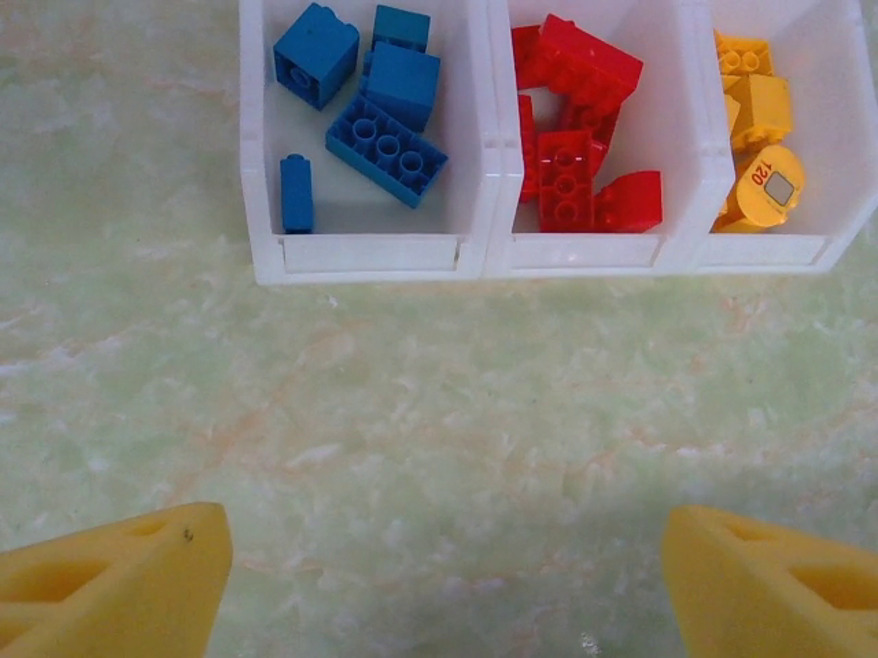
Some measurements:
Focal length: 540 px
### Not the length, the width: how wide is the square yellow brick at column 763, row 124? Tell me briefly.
Something like 3.5 cm.

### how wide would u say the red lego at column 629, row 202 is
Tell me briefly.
The red lego at column 629, row 202: about 4.0 cm.

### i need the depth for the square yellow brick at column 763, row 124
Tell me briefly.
35.7 cm.

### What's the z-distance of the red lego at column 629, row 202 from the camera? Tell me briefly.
I'd say 31.7 cm.

